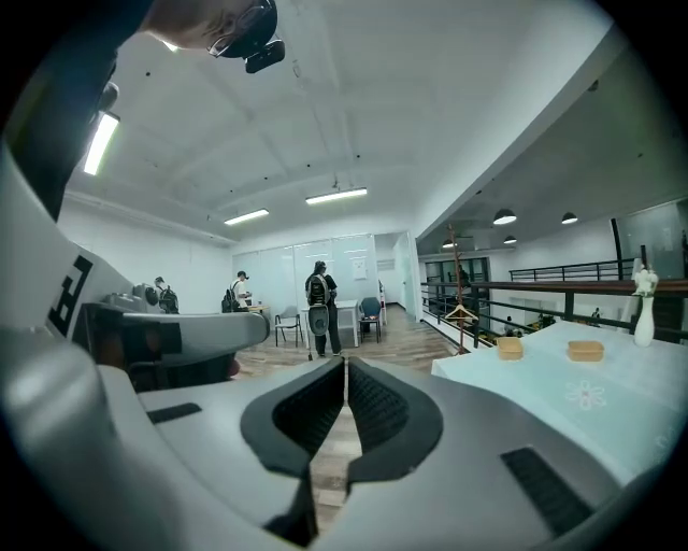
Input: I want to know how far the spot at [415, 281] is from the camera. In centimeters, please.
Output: 387.3 cm
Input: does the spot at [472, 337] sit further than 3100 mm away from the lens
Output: nope
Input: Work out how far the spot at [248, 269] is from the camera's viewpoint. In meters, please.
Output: 4.422 m
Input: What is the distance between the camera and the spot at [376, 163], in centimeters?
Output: 303.9 cm
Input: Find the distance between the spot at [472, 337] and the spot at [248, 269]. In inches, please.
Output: 215.0 in
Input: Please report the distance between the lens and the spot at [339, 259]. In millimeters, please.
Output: 4118 mm
